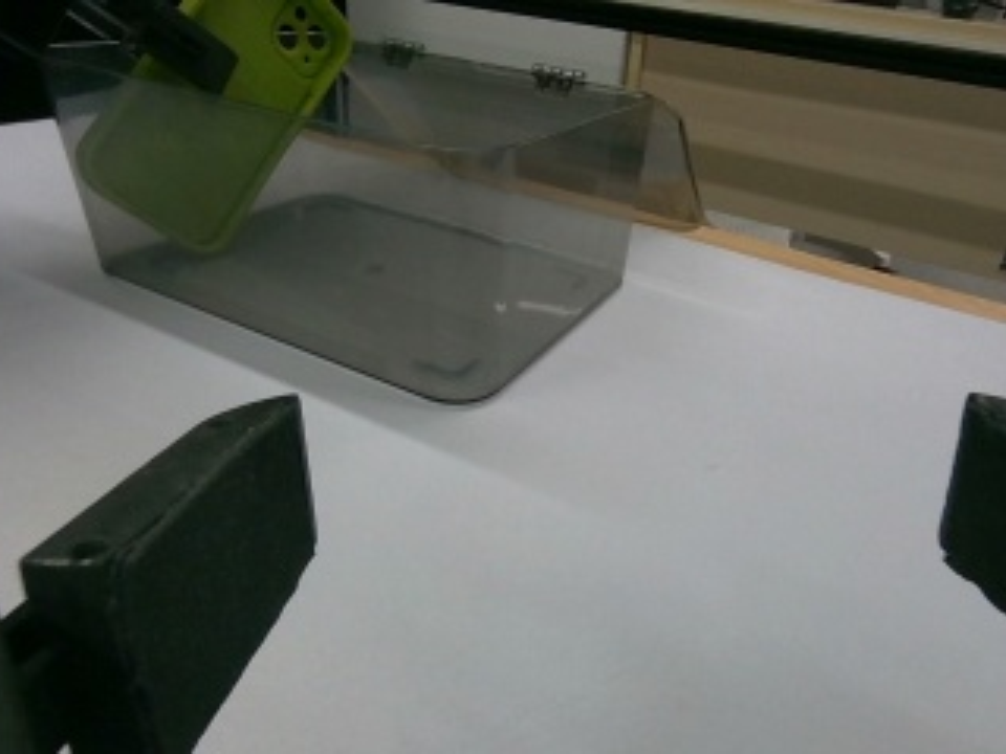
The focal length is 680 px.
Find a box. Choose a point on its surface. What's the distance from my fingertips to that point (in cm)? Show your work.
Where the fingertips would meet: at (621, 428), depth ≈ 11.2 cm
Box: at (394, 227), depth ≈ 23.5 cm
Forward = object depth - fingertip depth = 23.5 - 11.2 = 12.3 cm
Right of the fingertips ≈ -6.8 cm
Down from the fingertips ≈ -6.0 cm
Total distance = √(forward² + right² + down²) = √(12.3² + (-6.8)² + (-6.0)²) = 15.3 cm
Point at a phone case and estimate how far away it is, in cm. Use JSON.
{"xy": [183, 149], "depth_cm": 26.4}
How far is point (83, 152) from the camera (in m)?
0.296
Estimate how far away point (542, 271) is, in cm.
27.3
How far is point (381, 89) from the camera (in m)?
0.406
